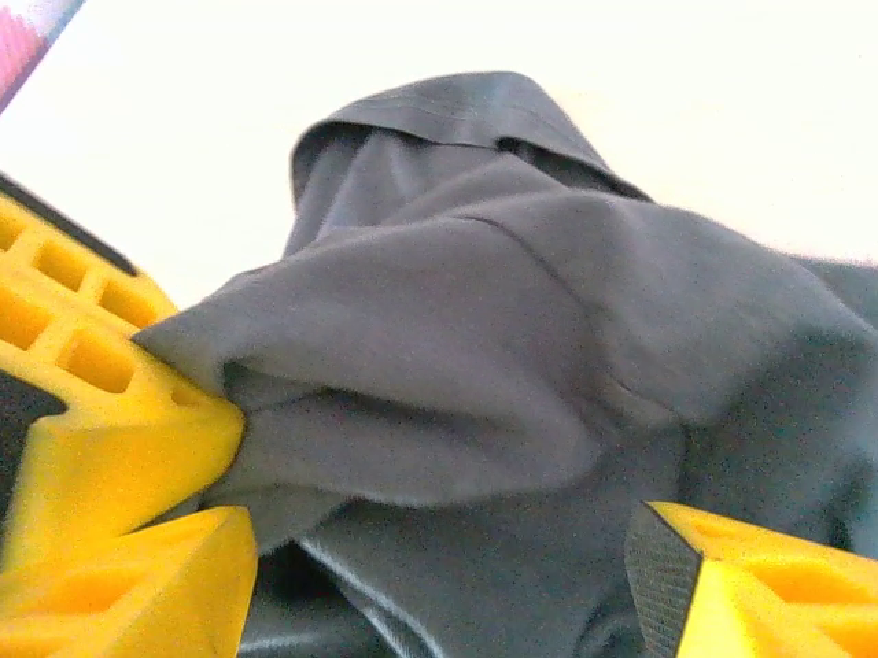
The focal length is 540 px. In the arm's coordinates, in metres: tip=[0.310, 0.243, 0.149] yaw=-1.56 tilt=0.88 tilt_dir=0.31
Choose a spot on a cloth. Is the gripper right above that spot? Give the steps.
Cloth: at (495, 348)
Going straight down, the gripper lands at: (512, 534)
Gap right in the picture ≈ 0.007 m, ignoring height (the point only appears left of the landing spot because of the viewpoint)
Gap up in the picture ≈ 0.038 m
Picture right, in the arm's axes = (cos(yaw), sin(yaw)) = (cos(-1.56), sin(-1.56)) = (0.011, -1.000)
Picture up, in the arm's axes = (-sin(yaw), cos(yaw)) = (1.000, 0.011)
Move = gap right × picture right + gap up × picture up = 0.007 × (0.011, -1.000) + 0.038 × (1.000, 0.011) = (0.038, -0.007) m
Goal = tip + move = (0.310, 0.243) + (0.038, -0.007) = (0.348, 0.236) m
Length of the move = √(0.038² + (-0.007)²) = 0.039 m
Lined up (within 0.02 m)? 0.039 ≥ 0.02, so no
